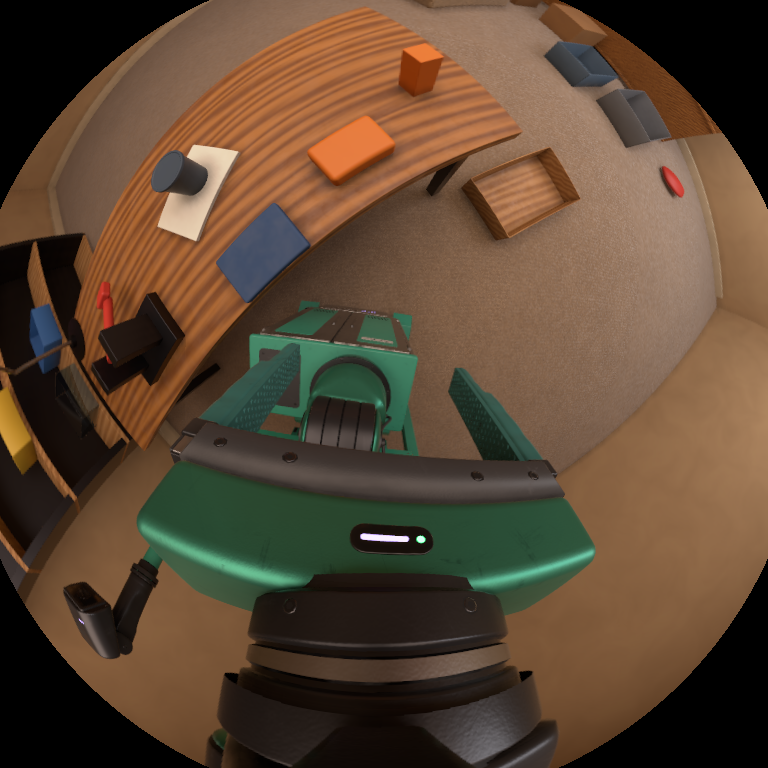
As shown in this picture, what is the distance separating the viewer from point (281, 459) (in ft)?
0.222

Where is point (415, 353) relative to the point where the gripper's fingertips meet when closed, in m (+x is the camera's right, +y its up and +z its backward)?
(0.177, 0.153, -1.161)

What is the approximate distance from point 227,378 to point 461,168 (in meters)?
1.824

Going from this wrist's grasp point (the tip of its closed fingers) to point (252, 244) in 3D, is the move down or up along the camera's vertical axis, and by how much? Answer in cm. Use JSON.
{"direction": "up", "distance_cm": 29.4}

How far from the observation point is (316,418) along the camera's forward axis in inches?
14.17

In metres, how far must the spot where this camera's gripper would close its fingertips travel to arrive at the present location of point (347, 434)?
0.179

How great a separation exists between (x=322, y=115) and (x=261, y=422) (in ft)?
2.228

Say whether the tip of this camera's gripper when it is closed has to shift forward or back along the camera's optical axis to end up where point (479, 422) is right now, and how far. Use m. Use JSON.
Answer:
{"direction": "back", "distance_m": 0.059}

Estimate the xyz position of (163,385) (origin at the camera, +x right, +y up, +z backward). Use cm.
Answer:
(-72.6, -0.5, -61.6)

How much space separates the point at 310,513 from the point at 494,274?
142.3 centimetres

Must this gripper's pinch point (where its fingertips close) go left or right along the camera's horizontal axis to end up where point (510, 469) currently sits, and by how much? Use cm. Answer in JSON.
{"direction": "right", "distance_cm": 5.1}

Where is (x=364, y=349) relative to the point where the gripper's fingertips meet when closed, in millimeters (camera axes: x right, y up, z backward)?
(-37, 63, -346)

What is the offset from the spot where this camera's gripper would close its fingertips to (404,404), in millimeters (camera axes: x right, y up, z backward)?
(55, -62, -402)

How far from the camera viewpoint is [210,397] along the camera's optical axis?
1463 mm

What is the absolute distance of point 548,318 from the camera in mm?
1278

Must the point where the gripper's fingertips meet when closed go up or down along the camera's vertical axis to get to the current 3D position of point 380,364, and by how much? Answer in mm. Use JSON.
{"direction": "up", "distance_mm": 31}

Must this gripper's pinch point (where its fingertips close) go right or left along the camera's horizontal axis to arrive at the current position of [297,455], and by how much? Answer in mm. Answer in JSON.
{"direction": "left", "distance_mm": 20}

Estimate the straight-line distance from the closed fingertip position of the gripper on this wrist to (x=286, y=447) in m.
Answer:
0.141

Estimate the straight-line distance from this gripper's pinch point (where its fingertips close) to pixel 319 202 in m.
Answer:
0.468

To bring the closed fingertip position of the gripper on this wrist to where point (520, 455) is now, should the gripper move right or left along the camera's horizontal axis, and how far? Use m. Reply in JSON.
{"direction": "right", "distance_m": 0.071}
